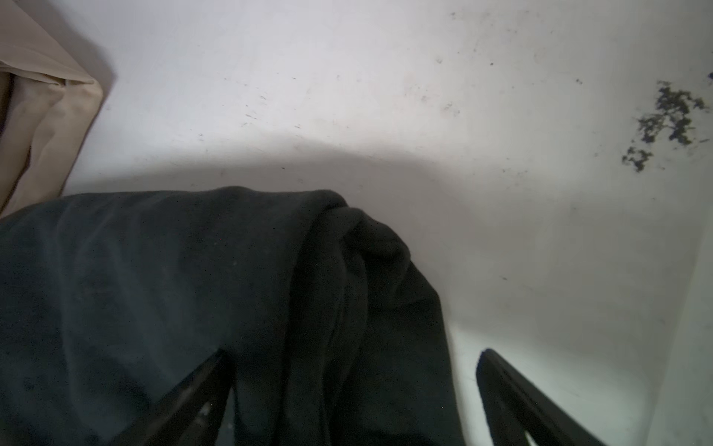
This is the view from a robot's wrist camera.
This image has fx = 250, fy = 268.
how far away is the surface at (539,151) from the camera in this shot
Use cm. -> Relative to the camera, the surface at (539,151) sits at a depth of 14 cm.
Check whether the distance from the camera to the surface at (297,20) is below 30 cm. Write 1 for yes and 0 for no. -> 1
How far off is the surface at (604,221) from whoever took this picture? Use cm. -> Seen from the camera, the surface at (604,221) lies at a depth of 13 cm.
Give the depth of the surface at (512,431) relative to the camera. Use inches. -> Seen from the camera, the surface at (512,431) lies at a depth of 3 in.
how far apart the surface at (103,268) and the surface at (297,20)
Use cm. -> distance from the surface at (103,268) to the surface at (297,20) is roughly 18 cm
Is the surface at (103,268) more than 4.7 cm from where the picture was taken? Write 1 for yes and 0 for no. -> 1
